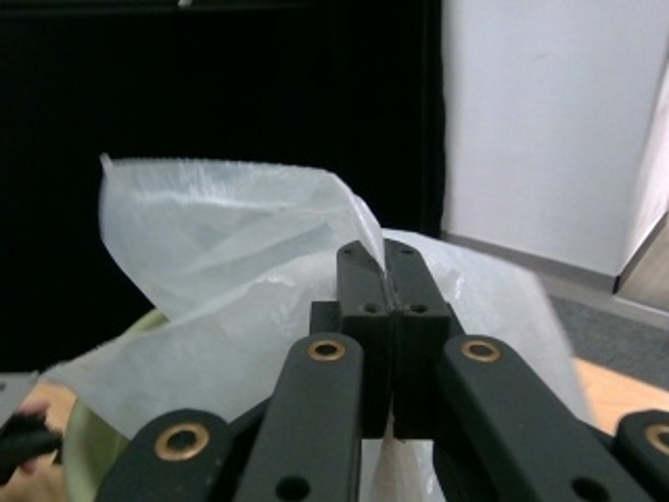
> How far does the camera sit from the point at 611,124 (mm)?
About 1511 millimetres from the camera.
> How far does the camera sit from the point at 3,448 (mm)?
About 331 millimetres from the camera.
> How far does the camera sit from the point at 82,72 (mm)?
About 1055 millimetres from the camera.
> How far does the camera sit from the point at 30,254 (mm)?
About 1087 millimetres from the camera.
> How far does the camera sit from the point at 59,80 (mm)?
About 1032 millimetres from the camera.
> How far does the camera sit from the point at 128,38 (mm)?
About 1098 millimetres from the camera.
